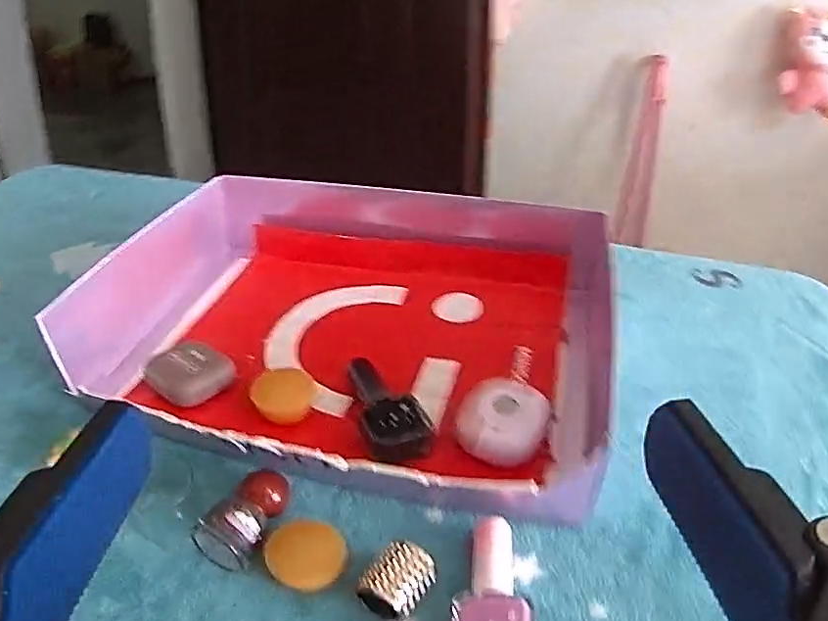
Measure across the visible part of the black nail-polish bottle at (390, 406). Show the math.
Actual size ≈ 3.2 cm
Endpoints: (359, 418), (415, 397)
Size in pixels = √((415 − 359)² + (418 − 397)²) = 60 px
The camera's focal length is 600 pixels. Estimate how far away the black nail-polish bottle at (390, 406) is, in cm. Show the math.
Depth = focal length × actual size / size in pixels = 600 × 3.2 / 60 = 32.0 cm
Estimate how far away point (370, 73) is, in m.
1.15
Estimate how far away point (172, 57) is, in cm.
156.2
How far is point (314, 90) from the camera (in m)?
1.26
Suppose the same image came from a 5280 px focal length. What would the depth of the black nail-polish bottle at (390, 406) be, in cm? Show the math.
Depth = focal length × actual size / size in pixels = 5280 × 3.2 / 60 = 281.6 cm
